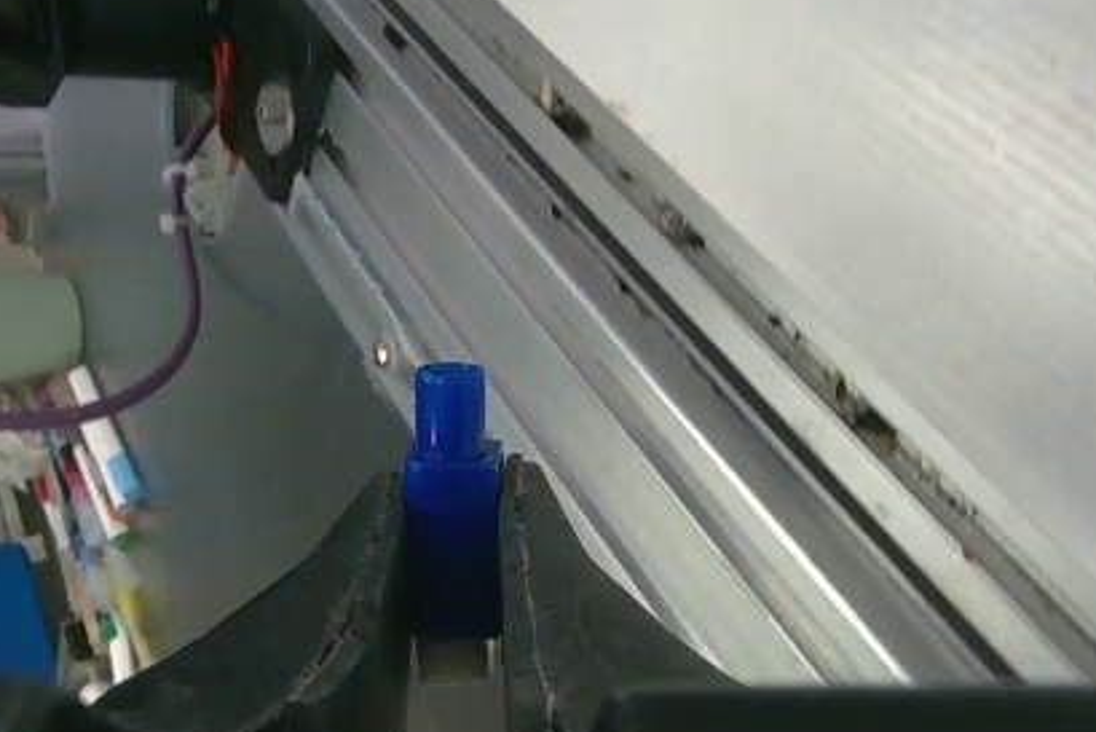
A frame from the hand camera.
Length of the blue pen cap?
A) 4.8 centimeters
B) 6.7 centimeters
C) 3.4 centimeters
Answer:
C) 3.4 centimeters
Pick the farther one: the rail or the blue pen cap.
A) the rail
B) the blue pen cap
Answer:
A) the rail
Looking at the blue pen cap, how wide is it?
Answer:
1.1 centimeters
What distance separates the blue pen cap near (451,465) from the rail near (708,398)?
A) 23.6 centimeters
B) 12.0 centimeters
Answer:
B) 12.0 centimeters
